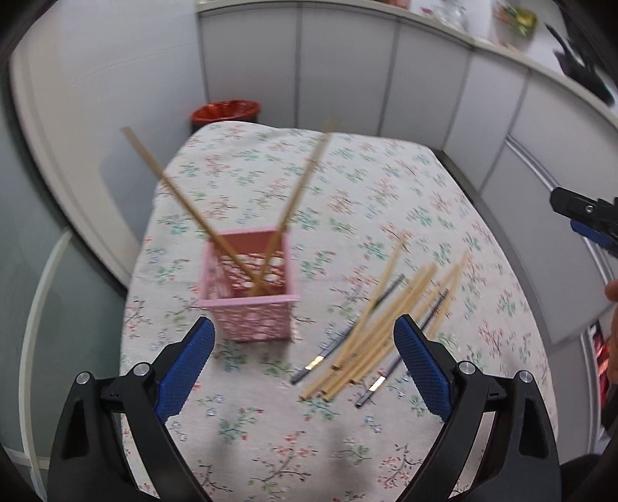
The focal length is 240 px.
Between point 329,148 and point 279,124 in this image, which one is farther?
point 279,124

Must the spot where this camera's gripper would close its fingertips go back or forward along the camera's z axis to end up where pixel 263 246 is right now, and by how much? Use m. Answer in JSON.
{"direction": "forward", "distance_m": 0.088}

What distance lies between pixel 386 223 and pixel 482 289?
189 mm

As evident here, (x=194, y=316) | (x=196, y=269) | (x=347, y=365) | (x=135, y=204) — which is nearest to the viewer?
(x=347, y=365)

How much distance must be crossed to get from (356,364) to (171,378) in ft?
0.674

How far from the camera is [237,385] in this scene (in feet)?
0.691

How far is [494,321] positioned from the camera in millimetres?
251

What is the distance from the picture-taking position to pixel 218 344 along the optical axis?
0.237m

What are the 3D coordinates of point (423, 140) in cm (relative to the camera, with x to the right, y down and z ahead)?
(61.7, -59.8, 102.2)

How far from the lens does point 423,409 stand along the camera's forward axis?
0.633ft

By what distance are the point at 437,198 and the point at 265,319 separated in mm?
394

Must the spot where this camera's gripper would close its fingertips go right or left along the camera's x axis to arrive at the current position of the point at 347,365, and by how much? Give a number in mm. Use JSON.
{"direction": "right", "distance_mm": 45}

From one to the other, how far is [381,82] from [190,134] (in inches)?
32.01

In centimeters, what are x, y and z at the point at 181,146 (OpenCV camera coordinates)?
(-41.3, -36.6, 66.3)

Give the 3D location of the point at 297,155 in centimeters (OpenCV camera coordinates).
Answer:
(-1.4, -20.5, 45.7)

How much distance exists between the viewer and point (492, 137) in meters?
0.664

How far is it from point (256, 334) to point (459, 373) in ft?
0.661

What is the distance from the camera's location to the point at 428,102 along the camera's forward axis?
843 mm

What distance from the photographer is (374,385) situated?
0.705ft

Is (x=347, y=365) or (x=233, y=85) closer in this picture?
(x=347, y=365)

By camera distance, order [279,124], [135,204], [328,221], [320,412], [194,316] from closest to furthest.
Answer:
1. [320,412]
2. [194,316]
3. [328,221]
4. [135,204]
5. [279,124]

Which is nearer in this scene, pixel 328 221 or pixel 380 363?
pixel 380 363

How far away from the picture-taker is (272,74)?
29.88 inches

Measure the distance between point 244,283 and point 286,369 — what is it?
0.350ft

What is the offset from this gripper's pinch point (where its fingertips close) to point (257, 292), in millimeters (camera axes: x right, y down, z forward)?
(-44, 0, 89)

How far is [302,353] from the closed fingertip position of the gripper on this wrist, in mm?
127

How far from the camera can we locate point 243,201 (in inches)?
14.52
